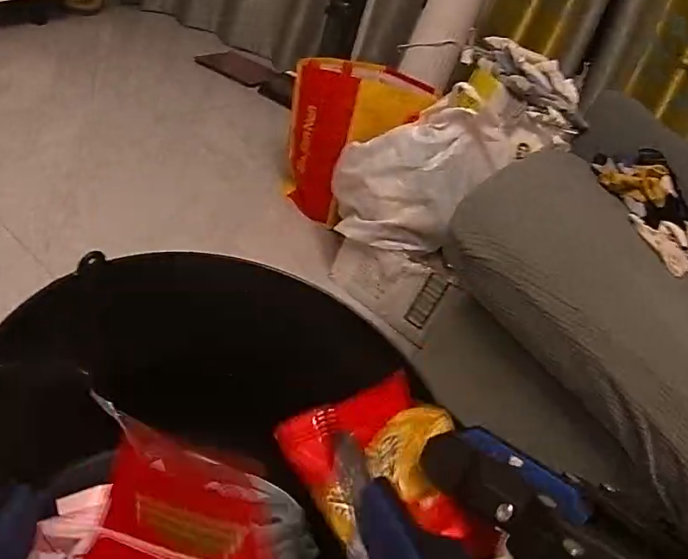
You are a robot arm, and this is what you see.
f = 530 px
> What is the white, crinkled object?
A plastic bag
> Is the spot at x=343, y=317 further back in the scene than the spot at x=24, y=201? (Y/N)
N
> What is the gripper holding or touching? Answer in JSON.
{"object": "red and yellow packet"}
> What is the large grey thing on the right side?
It looks like a sofa with a grey fabric cover.
